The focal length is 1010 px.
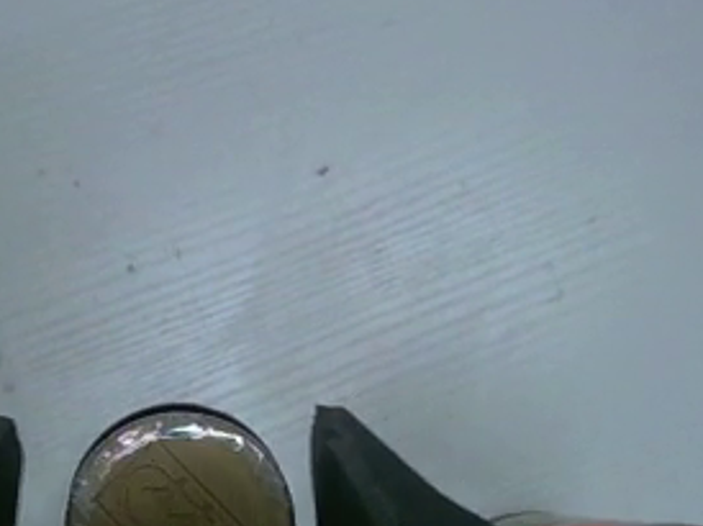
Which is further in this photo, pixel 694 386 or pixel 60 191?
pixel 694 386

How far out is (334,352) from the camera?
0.280m

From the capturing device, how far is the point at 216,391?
272mm

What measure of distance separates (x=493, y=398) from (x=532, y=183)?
2.49 inches

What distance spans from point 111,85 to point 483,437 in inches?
5.64

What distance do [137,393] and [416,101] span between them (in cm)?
11.6

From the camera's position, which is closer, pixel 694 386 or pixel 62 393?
pixel 62 393

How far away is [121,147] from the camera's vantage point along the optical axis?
0.282 metres

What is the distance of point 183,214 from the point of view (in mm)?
281

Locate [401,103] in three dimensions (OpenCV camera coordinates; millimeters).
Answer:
(13, -46, 299)

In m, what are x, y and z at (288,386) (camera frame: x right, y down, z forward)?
(-0.018, 0.034, 0.276)

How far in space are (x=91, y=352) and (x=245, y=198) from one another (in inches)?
2.40

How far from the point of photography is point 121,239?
0.276m

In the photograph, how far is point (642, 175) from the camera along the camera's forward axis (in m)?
0.308

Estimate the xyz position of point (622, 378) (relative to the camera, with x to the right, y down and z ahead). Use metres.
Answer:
(0.074, 0.032, 0.293)

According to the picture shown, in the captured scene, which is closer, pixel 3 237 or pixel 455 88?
pixel 3 237

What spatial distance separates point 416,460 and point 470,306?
0.150 ft

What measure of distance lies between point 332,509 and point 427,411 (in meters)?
0.161

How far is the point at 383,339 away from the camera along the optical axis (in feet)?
0.929

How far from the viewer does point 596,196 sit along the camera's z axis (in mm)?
304

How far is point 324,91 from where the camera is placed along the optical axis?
11.65 inches
